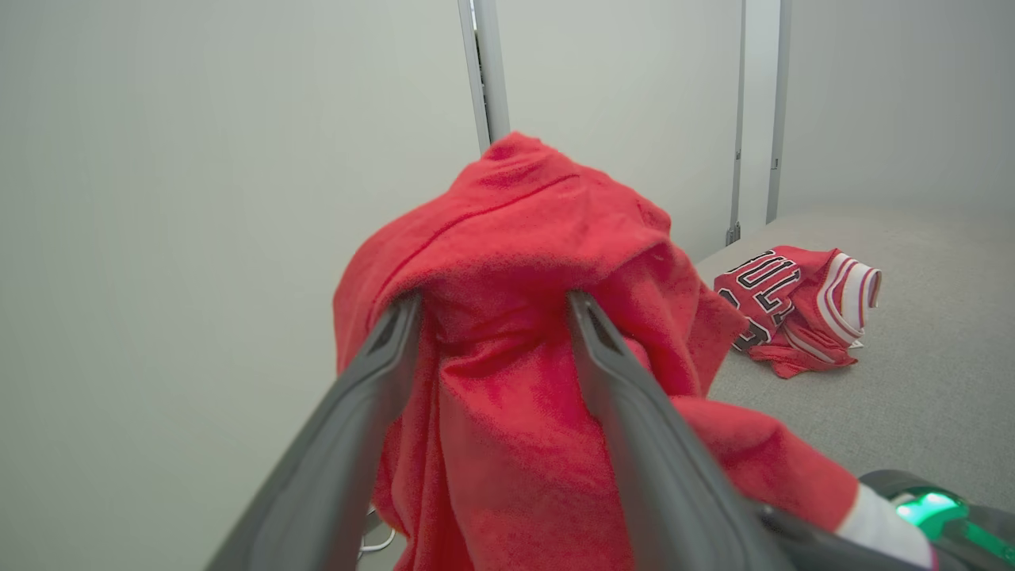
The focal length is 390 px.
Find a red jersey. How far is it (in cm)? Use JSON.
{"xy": [793, 305], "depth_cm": 44.2}
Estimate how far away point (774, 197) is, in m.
1.26
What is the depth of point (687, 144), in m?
1.16
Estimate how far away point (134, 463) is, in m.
0.47
